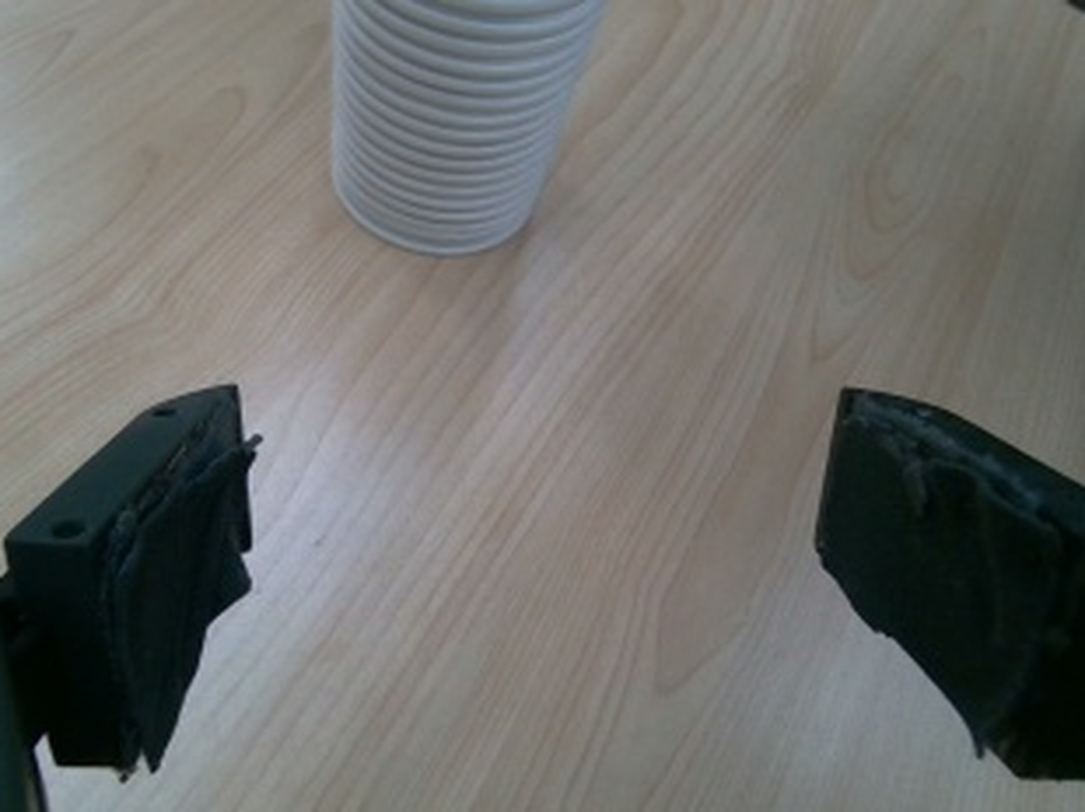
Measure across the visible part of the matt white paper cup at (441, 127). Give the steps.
True span ≈ 6.9 cm
Endpoints: (334, 127), (561, 127)
Span in the image = 561 - 334 = 227 px
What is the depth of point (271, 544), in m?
0.197
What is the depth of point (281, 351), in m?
0.225
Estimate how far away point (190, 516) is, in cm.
7.8
